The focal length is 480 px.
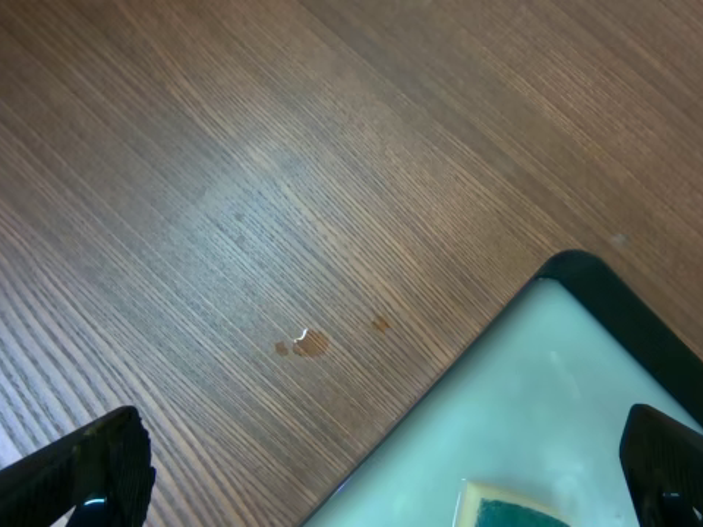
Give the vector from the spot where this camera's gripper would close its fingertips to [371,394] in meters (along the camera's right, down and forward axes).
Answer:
(0.006, 0.041, 0.178)

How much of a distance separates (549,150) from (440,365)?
6.58 inches

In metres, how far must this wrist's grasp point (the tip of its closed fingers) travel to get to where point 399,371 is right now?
0.186

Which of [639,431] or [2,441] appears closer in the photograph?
[639,431]

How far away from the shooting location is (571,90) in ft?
1.088

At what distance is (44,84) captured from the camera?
0.990 feet

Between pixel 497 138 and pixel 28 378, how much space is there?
1.025ft

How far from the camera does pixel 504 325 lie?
284 millimetres

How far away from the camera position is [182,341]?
273 millimetres

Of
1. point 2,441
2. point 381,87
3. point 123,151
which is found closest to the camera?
point 2,441

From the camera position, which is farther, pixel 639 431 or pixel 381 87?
pixel 381 87

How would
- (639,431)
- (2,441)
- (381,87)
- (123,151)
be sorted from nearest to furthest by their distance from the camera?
(639,431)
(2,441)
(123,151)
(381,87)

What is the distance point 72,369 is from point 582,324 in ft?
0.970

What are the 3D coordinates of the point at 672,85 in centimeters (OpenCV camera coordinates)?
(24.2, -13.4, 33.9)

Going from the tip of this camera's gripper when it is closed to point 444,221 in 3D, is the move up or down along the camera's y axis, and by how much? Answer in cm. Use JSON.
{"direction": "up", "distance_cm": 6.1}

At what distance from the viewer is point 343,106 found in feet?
1.030

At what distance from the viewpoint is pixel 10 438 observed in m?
0.256

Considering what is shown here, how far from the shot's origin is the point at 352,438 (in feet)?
0.875

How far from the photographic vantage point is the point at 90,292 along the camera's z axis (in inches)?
10.84

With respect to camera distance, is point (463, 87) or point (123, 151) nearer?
point (123, 151)

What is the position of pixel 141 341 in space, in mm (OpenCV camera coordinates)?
(-116, 43, 271)

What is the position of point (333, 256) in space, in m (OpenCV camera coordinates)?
(-0.011, -0.004, 0.290)

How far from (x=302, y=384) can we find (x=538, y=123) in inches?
9.24

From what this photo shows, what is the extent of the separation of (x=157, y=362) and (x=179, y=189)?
10.2cm

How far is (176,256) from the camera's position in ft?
0.929

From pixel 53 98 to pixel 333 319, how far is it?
21.7 cm

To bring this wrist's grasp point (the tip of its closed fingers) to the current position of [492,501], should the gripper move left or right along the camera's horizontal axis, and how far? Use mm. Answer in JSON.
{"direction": "right", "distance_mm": 66}
